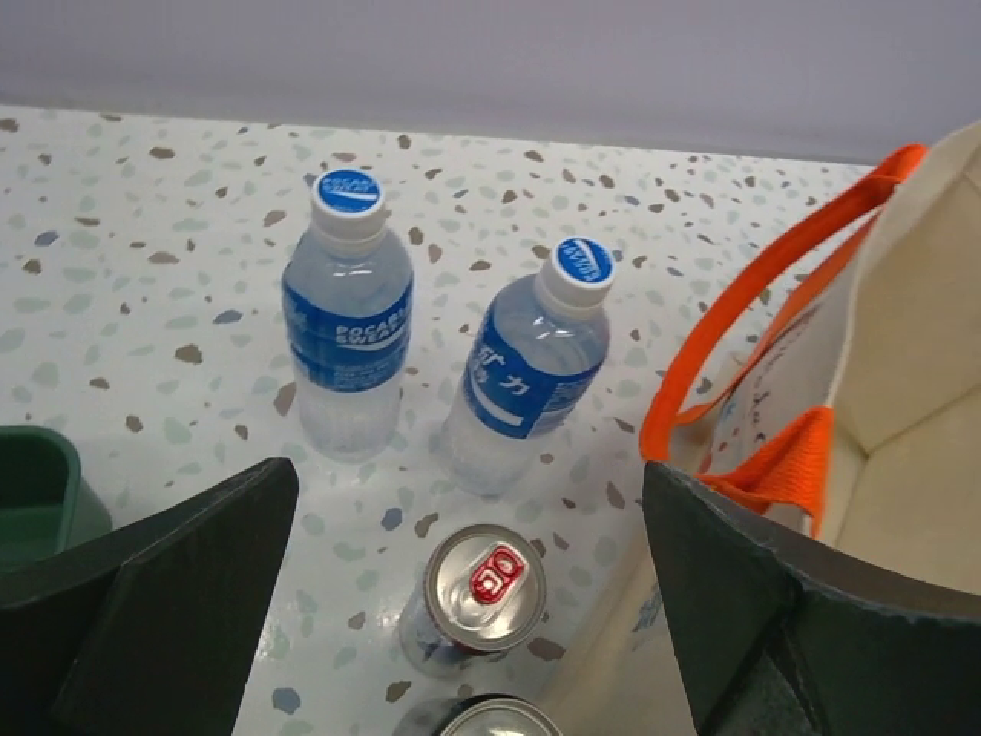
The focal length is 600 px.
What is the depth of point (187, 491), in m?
0.365
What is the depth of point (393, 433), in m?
0.404
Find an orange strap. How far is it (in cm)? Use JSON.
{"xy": [874, 190], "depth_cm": 27.3}
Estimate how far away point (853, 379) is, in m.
0.434
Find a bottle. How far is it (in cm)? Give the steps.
Position in the image: (348, 269)
Edge pixels: (285, 315), (410, 315)
Size in pixels = 410 − 285 = 125 px
Physical size ≈ 5.7 cm
Depth = focal length × physical size / size in pixels = 600 × 5.7 / 125 = 27.4 cm
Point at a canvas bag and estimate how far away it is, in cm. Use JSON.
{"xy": [849, 414], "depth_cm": 46.2}
